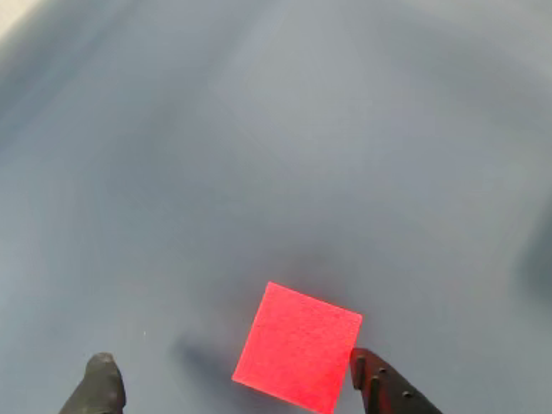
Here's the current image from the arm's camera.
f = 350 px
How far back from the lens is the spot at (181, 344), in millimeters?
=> 143
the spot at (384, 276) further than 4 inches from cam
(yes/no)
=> Yes.
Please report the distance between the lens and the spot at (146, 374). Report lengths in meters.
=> 0.139
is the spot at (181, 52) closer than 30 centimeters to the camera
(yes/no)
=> Yes.
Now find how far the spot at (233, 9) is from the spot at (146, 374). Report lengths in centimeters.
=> 16.7
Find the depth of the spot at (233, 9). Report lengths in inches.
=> 6.9
